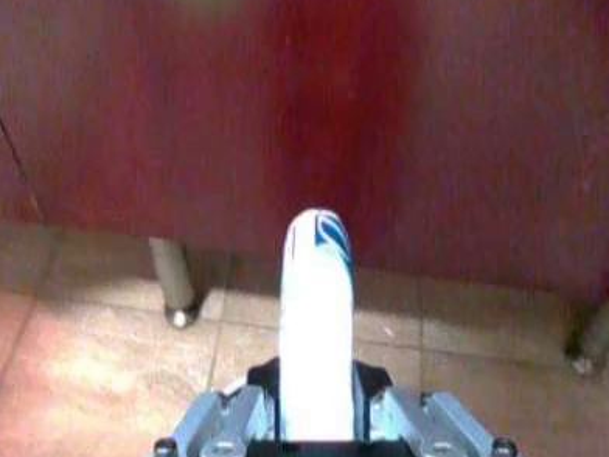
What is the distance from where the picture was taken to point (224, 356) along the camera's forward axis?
789 mm

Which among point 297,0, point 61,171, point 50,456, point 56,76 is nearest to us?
point 297,0

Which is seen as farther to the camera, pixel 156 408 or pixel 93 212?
pixel 156 408

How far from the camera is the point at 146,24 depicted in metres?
0.435

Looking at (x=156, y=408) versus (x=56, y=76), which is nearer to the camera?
(x=56, y=76)

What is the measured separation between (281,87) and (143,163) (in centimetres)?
17.7

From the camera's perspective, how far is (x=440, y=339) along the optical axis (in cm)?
80.8

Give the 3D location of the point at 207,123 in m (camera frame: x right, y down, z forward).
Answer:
(-0.097, -0.078, 0.500)

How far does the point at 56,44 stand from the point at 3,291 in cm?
51.5

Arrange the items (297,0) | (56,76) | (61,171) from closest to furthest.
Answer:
1. (297,0)
2. (56,76)
3. (61,171)

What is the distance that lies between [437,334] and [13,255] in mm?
732

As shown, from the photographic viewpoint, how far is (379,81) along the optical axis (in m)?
0.447

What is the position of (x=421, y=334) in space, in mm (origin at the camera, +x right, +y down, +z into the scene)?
(185, 127, 812)

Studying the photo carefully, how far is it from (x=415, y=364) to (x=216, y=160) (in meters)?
0.425

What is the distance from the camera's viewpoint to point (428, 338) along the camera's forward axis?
81.0cm

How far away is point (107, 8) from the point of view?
42.9 centimetres

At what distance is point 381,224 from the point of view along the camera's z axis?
55.7 cm

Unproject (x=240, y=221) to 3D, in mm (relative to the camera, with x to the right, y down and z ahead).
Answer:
(-75, -6, 580)

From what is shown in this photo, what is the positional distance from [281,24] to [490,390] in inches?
21.75

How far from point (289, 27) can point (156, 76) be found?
0.451ft

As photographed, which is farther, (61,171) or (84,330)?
(84,330)

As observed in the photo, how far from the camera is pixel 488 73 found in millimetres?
431

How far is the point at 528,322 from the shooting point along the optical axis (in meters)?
0.825
